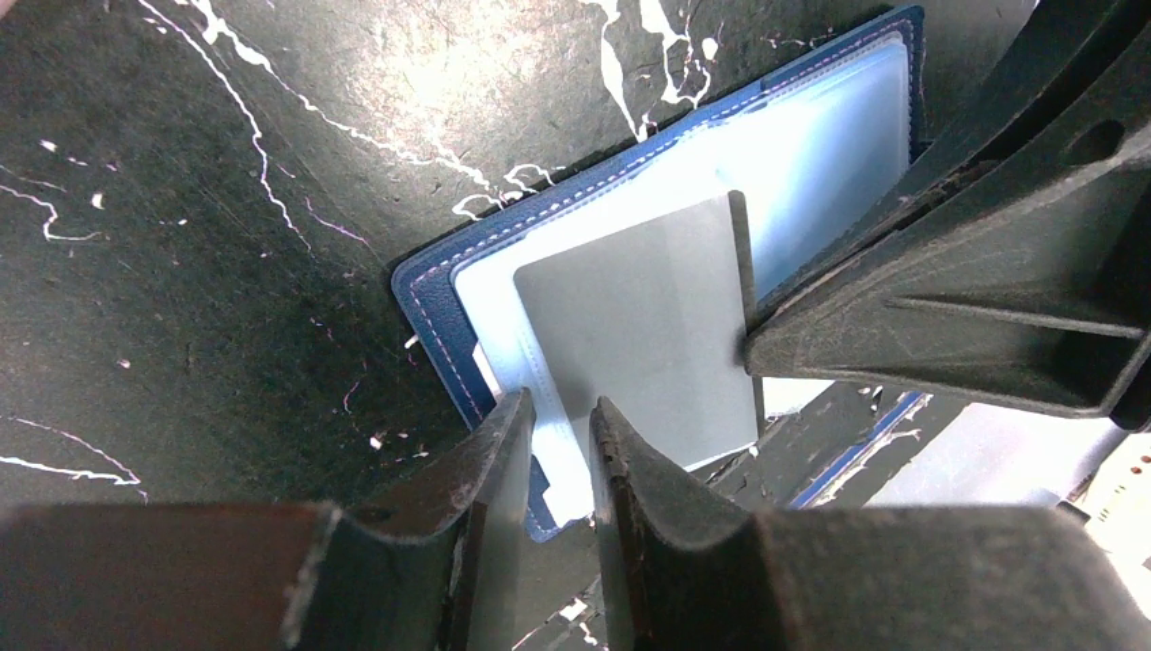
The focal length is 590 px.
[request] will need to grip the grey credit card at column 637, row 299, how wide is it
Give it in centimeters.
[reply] Close to 5.5 cm.
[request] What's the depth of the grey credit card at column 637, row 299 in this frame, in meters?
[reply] I'd estimate 0.147 m.
